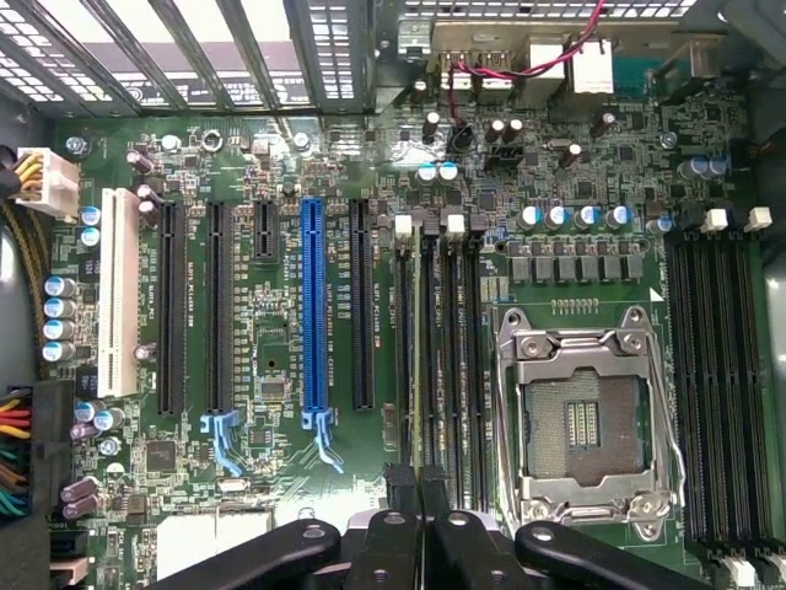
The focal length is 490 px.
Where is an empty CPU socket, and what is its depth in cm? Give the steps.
Location: (583, 424)
Edge pixels: (587, 329), (589, 522)
Apparent size = √((589 − 587)² + (522 − 329)²) = 193 px
True size ≈ 8.3 cm
Depth = focal length × true size / apparent size = 490 × 8.3 / 193 = 21.1 cm
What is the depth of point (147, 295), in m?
0.210
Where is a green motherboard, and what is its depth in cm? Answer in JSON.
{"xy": [270, 307], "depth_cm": 21.2}
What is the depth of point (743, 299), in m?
0.218
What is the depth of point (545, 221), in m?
0.217
